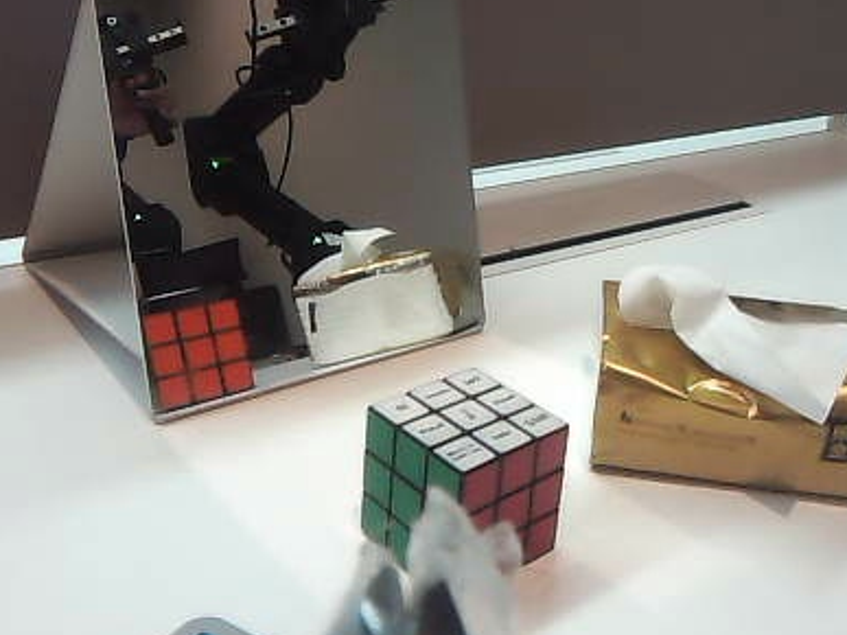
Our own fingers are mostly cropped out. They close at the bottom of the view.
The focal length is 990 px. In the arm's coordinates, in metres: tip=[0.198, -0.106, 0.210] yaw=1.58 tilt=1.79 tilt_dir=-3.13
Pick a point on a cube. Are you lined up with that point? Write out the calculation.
Cube: pixel (467, 460)
Going straight down, the gripper lands: below the image
Error right in the image ~ -0.003 m
Error up in the image ~ 0.233 m
Image right, in the arm's axes = (cos(yaw), sin(yaw)) = (cos(1.58), sin(1.58)) = (-0.009, 1.000)
Image up, in the arm's axes = (-sin(yaw), cos(yaw)) = (-1.000, -0.009)
Move = error right * image right + error up * image up = -0.003 * (-0.009, 1.000) + 0.233 * (-1.000, -0.009) = (-0.233, -0.005) m
Goal = tip + move = (0.198, -0.106) + (-0.233, -0.005) = (-0.035, -0.111) m
Length of the move = sqrt((-0.233)**2 + (-0.005)**2) = 0.233 m
Lined up (within 0.02 m)? 0.233 >= 0.02, so no
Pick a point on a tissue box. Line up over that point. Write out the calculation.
Tissue box: pixel (747, 410)
Going straight down, the gripper lands: below the image
Error right in the image ~ 0.117 m
Error up in the image ~ 0.312 m
Image right, in the arm's axes = (cos(yaw), sin(yaw)) = (cos(1.58), sin(1.58)) = (-0.009, 1.000)
Image up, in the arm's axes = (-sin(yaw), cos(yaw)) = (-1.000, -0.009)
Move = error right * image right + error up * image up = 0.117 * (-0.009, 1.000) + 0.312 * (-1.000, -0.009) = (-0.313, 0.114) m
Goal = tip + move = (0.198, -0.106) + (-0.313, 0.114) = (-0.115, 0.008) m
Length of the move = sqrt((-0.313)**2 + 0.114**2) = 0.333 m
Lined up before the move (within 0.02 m)? 0.333 >= 0.02, so no
